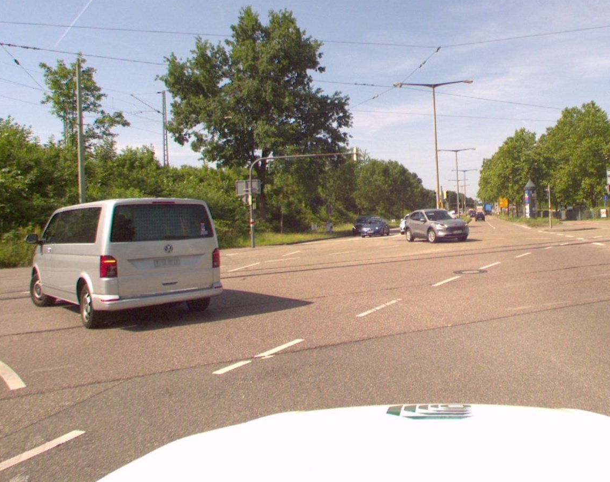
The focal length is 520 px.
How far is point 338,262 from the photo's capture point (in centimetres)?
1744

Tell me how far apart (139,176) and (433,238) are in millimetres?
25353

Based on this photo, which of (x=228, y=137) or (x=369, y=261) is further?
(x=228, y=137)

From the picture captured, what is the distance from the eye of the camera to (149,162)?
46436mm

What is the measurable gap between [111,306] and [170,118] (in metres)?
48.7

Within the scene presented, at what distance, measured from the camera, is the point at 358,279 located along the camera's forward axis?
1249cm

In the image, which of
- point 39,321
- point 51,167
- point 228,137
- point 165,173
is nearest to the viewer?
point 39,321

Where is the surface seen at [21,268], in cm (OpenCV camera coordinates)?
(-1089, 99, 2411)

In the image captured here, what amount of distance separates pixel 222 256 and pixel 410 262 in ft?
27.3

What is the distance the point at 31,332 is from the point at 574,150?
2632 inches

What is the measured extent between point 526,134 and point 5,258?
62856mm

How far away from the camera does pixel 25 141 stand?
3463 centimetres

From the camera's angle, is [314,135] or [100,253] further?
[314,135]

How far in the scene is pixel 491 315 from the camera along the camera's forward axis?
23.9 feet

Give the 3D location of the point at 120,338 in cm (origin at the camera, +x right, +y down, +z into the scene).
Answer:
(-239, 130, 800)

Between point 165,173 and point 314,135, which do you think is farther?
point 314,135

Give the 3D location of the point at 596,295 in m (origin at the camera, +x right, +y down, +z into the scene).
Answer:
(4.96, 0.94, 8.04)

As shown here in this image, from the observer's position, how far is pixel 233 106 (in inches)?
1826

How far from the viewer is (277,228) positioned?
52.6 m

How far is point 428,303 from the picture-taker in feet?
28.2

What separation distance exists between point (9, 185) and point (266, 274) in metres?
16.9

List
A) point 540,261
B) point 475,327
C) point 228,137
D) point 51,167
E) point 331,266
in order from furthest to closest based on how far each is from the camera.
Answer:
point 228,137 > point 51,167 > point 331,266 > point 540,261 > point 475,327

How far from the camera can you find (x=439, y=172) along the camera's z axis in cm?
3343
